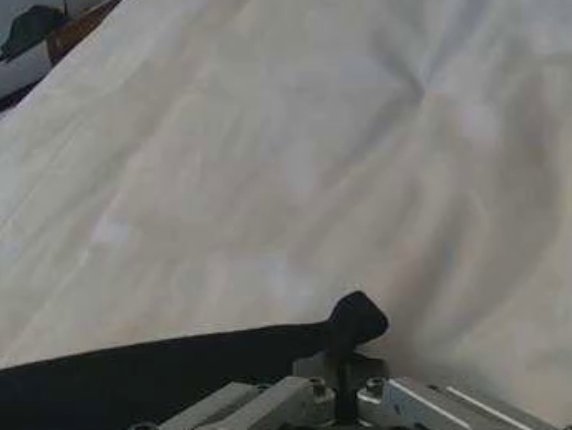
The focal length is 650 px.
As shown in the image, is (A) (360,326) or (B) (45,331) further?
(B) (45,331)

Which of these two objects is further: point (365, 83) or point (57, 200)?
point (57, 200)

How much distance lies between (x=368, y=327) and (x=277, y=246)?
11.0 cm

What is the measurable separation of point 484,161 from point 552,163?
33mm

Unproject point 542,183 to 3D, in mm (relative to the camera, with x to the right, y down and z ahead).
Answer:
(102, -12, 253)

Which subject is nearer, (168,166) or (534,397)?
(534,397)

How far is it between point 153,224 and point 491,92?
0.209m

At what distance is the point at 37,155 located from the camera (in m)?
0.620

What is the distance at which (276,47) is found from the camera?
0.509 metres

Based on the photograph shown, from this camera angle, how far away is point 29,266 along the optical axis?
0.435 m

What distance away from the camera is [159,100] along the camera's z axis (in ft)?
1.811

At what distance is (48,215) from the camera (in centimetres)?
47.9

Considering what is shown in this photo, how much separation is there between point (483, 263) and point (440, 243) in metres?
0.024

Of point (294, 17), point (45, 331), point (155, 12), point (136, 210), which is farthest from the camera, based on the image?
point (155, 12)

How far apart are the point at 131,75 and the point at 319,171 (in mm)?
370

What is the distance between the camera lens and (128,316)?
330mm

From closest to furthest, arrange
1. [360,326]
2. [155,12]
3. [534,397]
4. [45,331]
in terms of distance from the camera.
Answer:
1. [534,397]
2. [360,326]
3. [45,331]
4. [155,12]

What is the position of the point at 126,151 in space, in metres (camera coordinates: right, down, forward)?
(-0.121, -0.048, 0.499)

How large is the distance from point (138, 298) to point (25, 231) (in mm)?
178

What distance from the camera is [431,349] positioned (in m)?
0.218

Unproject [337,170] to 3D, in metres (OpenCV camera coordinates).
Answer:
(0.027, -0.024, 0.347)

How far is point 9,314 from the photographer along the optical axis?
1.309ft

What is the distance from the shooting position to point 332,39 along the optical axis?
1.520 ft
